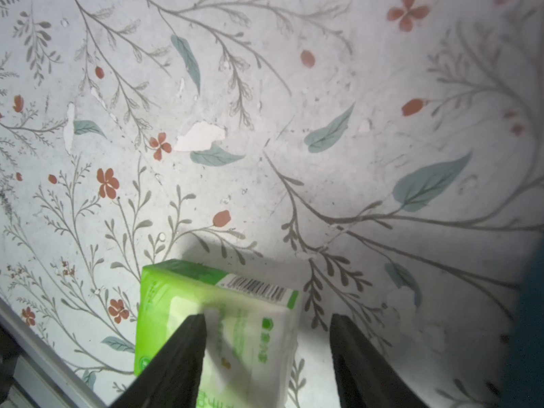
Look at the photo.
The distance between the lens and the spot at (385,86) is 99 millimeters.
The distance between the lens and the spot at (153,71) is 128 millimeters.
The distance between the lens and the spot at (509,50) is 87 millimeters.
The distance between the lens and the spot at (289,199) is 113 millimeters.
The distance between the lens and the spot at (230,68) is 116 millimeters.
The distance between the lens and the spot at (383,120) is 100 millimeters.
